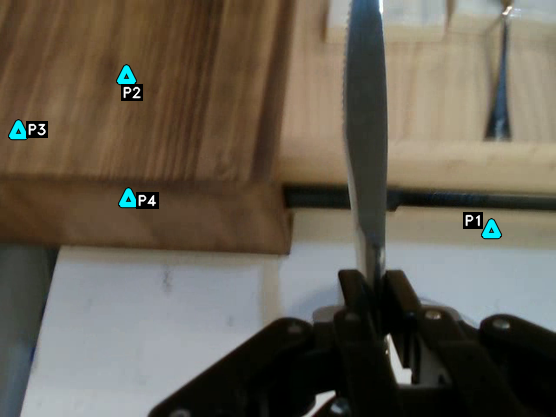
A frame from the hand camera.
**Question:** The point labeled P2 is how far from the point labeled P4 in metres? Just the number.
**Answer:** 0.086

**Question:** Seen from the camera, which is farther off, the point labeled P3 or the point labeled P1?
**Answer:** point labeled P1

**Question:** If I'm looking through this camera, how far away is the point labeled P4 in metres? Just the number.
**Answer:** 0.356

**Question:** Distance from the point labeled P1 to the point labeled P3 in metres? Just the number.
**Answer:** 0.364

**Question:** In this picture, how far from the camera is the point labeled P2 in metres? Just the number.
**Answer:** 0.366

